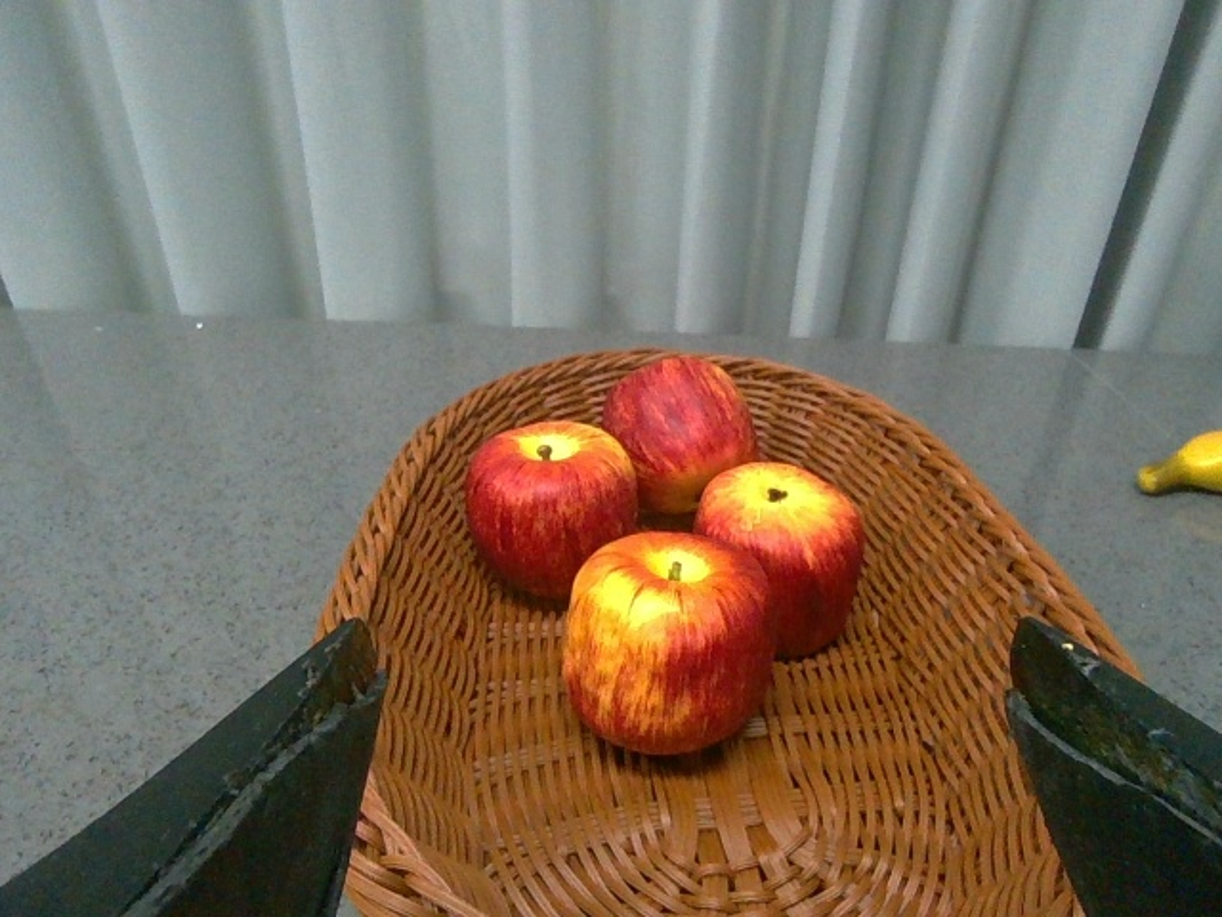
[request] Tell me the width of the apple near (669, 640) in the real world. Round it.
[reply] 7 centimetres
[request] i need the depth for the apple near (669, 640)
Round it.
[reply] 23 centimetres
